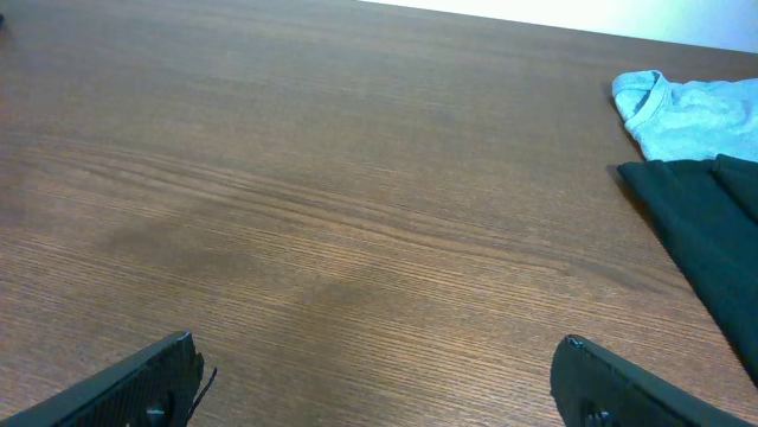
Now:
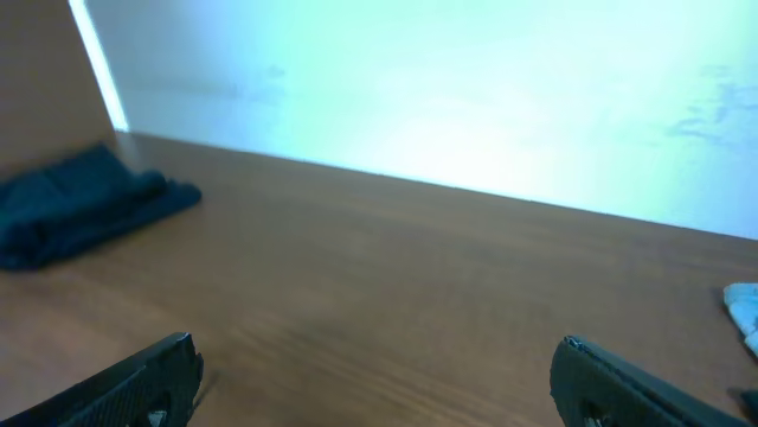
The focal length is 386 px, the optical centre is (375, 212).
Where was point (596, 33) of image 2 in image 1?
out of view
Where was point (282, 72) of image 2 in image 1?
out of view
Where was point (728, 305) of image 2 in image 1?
[615, 95]
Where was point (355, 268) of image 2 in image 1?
[232, 93]
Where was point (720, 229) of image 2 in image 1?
[614, 30]
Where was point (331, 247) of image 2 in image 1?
[198, 73]
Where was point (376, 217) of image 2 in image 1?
[254, 37]
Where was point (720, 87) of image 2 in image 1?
out of view
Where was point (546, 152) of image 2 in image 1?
out of view
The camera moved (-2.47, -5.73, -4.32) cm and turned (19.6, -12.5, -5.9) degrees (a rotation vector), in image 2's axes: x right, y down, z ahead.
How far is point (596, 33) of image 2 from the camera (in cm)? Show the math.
Match in image 1: out of view, so can't triangulate
Depth by eye ≈ 48.4 cm
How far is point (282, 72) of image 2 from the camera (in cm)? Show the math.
Match in image 1: out of view, so can't triangulate
Depth by eye ≈ 71.2 cm
